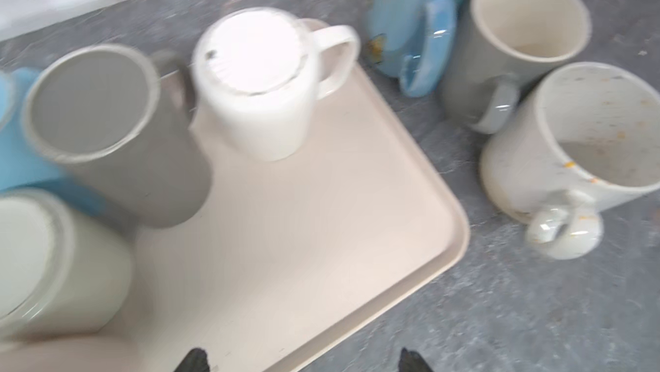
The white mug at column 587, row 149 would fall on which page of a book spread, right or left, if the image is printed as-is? right
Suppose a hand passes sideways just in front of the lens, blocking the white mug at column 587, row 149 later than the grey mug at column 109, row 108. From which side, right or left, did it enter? left
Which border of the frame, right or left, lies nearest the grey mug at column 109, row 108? left
